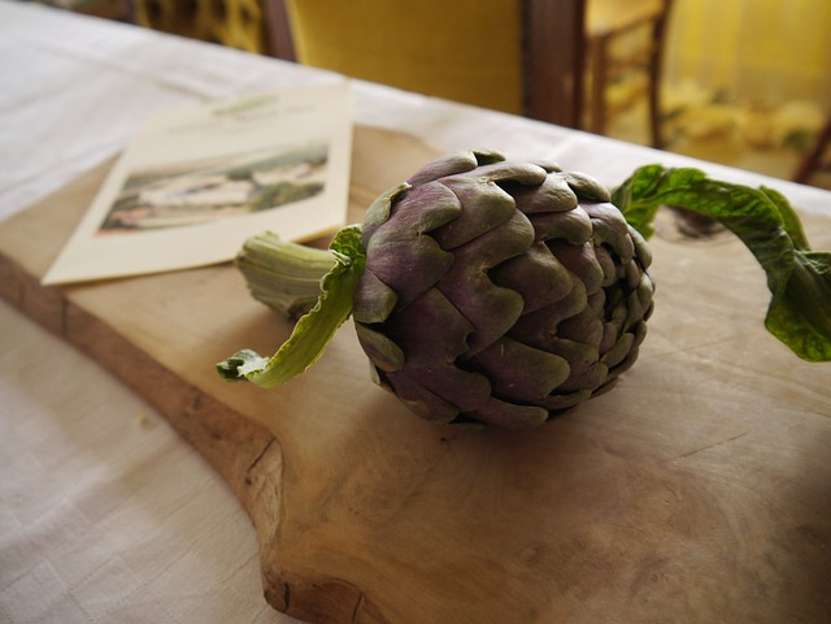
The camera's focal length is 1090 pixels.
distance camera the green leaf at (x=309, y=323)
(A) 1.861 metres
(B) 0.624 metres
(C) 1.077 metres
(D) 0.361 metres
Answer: D
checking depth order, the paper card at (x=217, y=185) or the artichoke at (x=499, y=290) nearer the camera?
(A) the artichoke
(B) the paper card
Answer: A
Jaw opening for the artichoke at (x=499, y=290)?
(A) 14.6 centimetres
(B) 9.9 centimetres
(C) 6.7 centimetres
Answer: B
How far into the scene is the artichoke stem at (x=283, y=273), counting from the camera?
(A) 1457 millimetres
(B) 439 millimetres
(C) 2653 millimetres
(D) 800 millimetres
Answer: B
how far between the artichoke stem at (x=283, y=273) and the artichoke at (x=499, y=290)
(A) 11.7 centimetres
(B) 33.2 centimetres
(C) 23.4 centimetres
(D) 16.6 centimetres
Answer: A
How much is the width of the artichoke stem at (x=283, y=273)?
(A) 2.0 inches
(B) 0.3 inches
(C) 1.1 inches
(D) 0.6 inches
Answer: C
